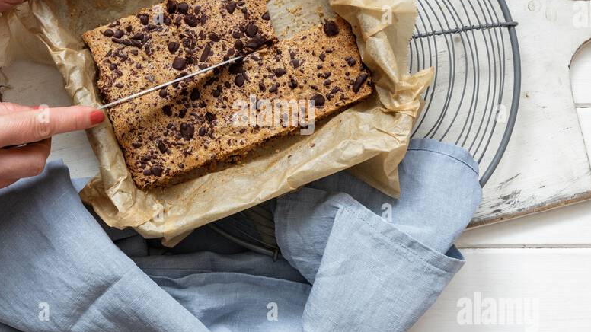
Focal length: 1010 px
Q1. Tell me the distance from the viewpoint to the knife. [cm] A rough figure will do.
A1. 76

